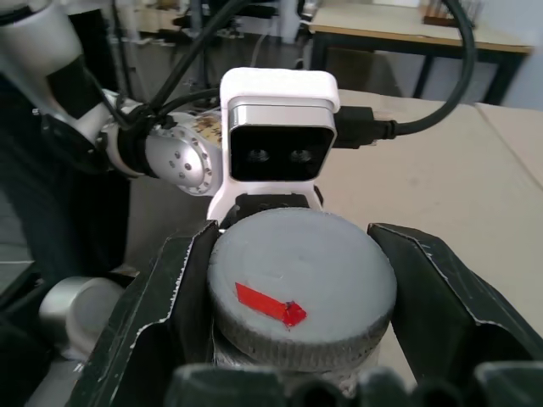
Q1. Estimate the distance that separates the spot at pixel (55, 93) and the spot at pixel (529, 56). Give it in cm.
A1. I get 128 cm.

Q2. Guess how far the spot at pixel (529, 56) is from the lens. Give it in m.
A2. Roughly 1.01 m.

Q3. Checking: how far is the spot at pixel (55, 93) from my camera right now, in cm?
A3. That's 26 cm.

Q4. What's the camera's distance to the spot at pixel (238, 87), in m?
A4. Looks like 0.12 m.

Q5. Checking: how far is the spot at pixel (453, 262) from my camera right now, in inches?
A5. That's 3 in.

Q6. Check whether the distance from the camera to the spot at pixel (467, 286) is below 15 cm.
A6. Yes

